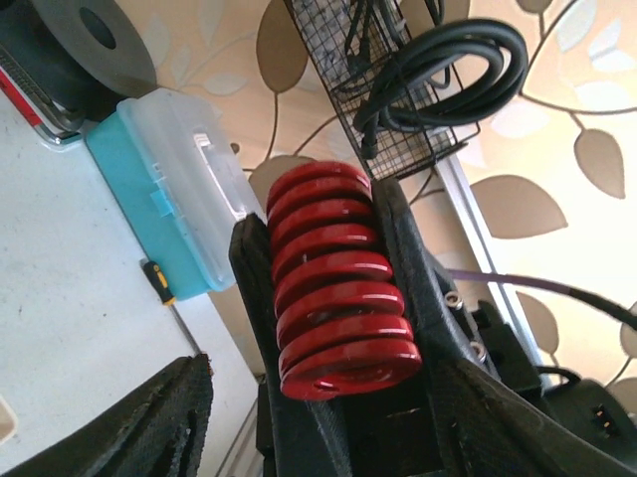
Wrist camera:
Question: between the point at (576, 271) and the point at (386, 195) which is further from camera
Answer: the point at (576, 271)

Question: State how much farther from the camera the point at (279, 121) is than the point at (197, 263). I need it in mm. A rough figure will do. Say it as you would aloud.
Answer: ninety-one millimetres

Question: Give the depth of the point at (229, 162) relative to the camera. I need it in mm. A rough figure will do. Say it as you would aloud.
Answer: five hundred fifty-eight millimetres

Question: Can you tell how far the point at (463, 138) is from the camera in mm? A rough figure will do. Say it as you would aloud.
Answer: five hundred twenty-two millimetres

